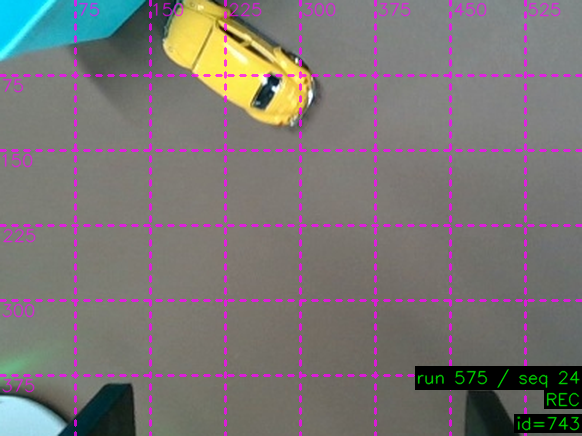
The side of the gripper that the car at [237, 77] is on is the left.
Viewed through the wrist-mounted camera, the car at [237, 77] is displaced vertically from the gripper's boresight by 0.13 m up.
